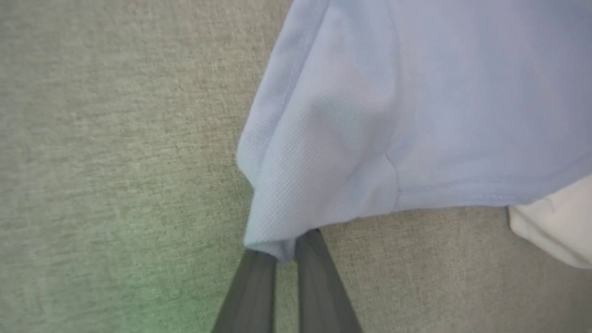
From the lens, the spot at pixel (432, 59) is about 0.10 metres away.
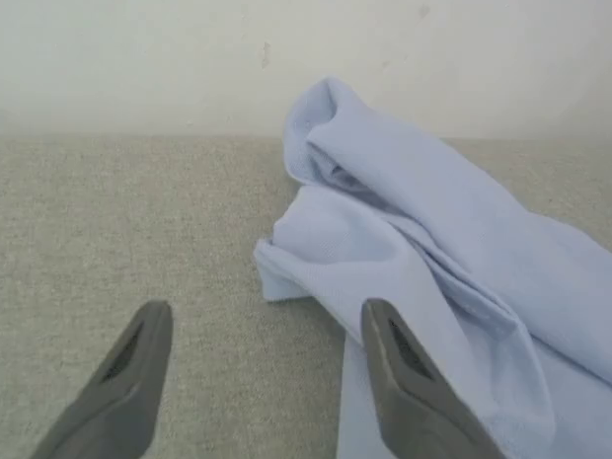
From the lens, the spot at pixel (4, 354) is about 0.17 metres away.
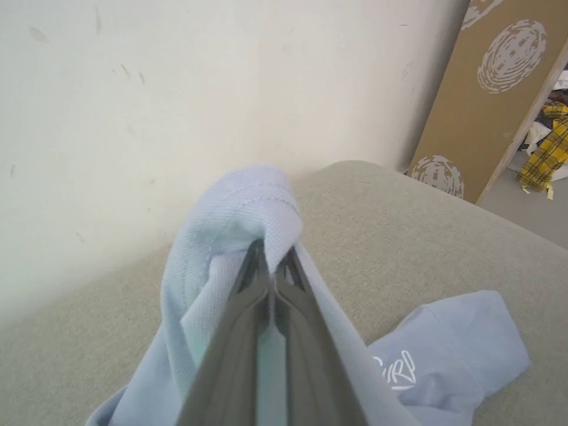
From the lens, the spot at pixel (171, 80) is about 0.40 metres away.
